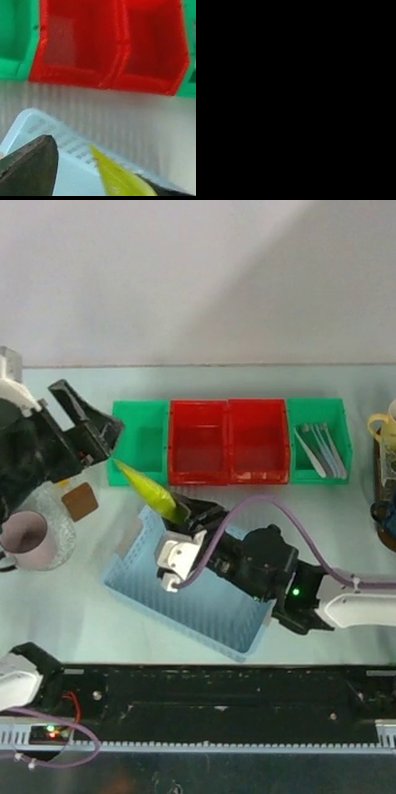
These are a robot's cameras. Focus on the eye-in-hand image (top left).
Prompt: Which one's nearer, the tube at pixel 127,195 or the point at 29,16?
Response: tube at pixel 127,195

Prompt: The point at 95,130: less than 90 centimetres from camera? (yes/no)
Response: yes

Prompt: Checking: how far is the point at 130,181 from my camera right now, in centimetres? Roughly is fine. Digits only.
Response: 24

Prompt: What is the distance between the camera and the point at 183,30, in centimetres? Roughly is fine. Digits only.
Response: 63

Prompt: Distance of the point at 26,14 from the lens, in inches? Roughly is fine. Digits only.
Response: 21

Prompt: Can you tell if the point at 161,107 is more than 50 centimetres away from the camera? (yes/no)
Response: yes

